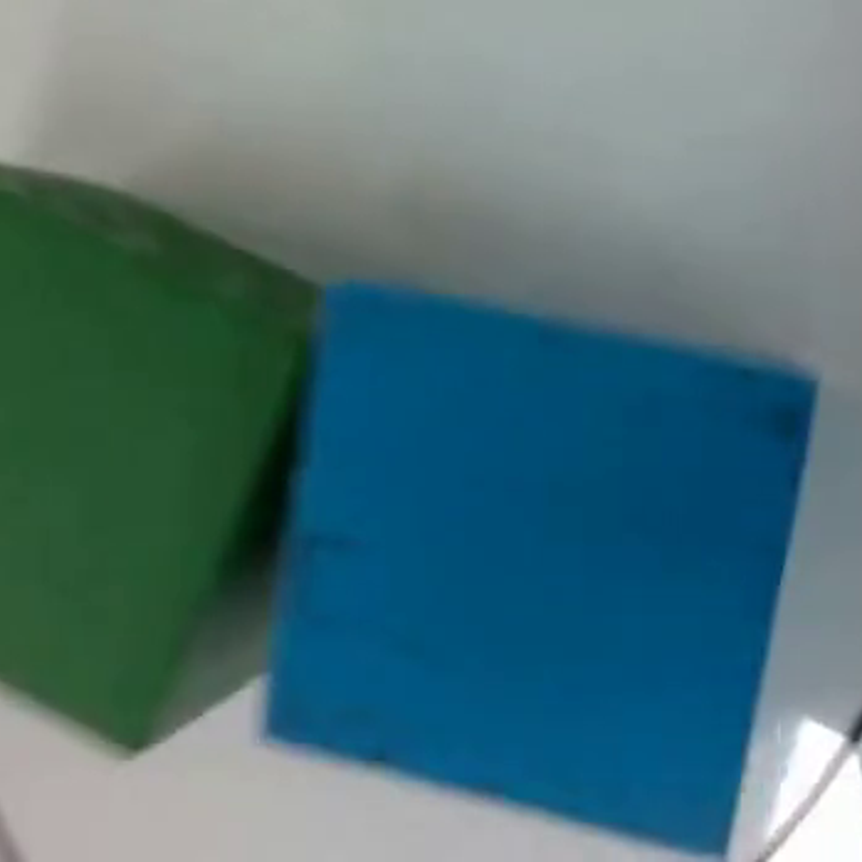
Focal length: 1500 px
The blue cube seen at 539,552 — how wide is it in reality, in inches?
1.9in.

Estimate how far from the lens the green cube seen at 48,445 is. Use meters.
0.161m.

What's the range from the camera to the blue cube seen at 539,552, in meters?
0.151m.

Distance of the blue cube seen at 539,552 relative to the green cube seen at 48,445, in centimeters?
5.4cm.

